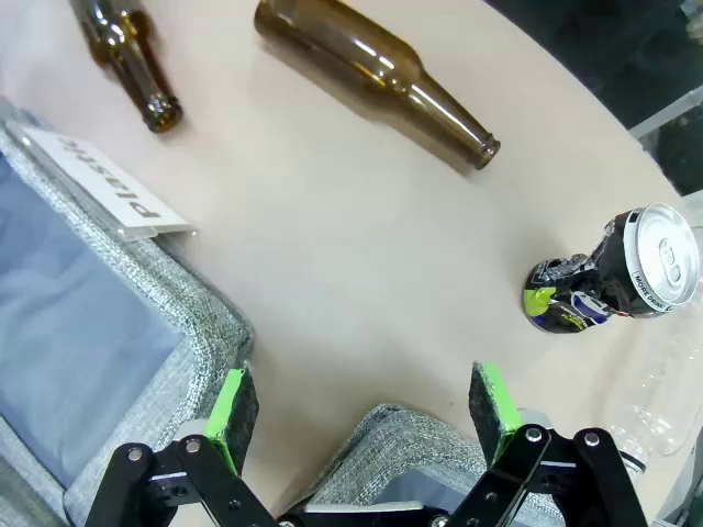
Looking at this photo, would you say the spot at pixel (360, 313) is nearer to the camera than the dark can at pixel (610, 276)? No.
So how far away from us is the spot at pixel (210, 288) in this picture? Approx. 24.5 centimeters.
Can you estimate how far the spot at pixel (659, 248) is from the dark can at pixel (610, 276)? Approx. 3.1 centimeters.
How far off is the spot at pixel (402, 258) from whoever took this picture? Approx. 26.8 centimeters.
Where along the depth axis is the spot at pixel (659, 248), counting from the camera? Approx. 15.6 centimeters.
